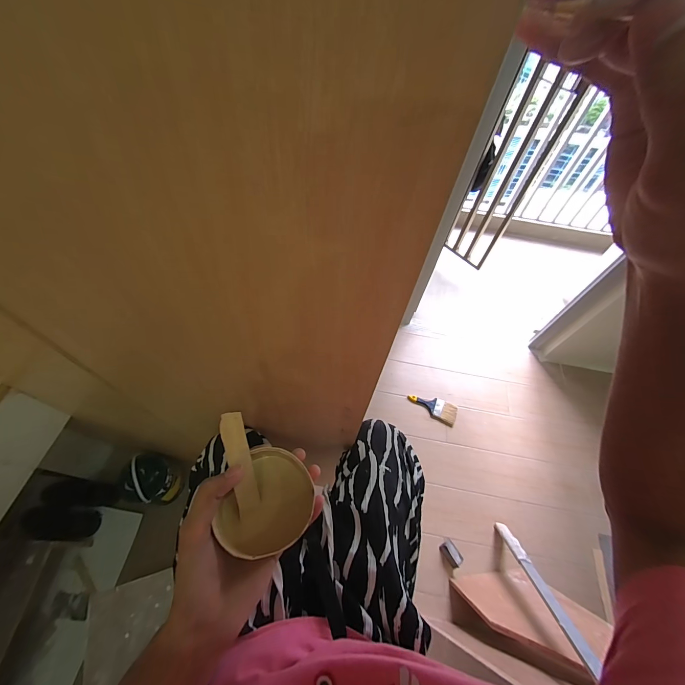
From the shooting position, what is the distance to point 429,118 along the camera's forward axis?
0.141m

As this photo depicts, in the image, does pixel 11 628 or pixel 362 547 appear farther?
pixel 11 628

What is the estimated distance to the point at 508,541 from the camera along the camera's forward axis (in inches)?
43.99

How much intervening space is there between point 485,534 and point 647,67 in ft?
4.981

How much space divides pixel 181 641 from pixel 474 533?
1.338 meters

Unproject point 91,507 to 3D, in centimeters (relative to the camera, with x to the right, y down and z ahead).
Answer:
(-93.4, 61.5, 116.0)

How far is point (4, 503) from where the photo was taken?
713mm

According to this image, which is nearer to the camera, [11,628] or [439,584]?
[11,628]

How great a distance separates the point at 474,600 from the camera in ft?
3.368

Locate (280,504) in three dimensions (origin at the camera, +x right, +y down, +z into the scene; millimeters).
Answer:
(-58, 153, 296)

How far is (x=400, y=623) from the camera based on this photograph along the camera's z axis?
447 mm

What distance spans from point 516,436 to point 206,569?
60.62 inches

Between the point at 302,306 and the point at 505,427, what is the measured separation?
1501 millimetres

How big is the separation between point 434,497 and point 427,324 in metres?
1.060

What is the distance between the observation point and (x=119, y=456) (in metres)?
1.252

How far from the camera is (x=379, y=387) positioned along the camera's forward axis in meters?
1.552

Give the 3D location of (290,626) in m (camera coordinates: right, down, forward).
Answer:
(-0.073, 0.399, 0.438)

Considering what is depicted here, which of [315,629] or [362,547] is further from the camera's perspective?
[362,547]

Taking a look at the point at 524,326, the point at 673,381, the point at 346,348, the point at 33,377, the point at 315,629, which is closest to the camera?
the point at 673,381

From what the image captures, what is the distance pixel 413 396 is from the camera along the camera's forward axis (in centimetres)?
153.8

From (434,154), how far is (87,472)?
1550mm

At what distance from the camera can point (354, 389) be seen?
404 millimetres

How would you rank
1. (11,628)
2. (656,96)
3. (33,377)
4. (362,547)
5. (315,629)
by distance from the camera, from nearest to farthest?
1. (656,96)
2. (315,629)
3. (362,547)
4. (33,377)
5. (11,628)
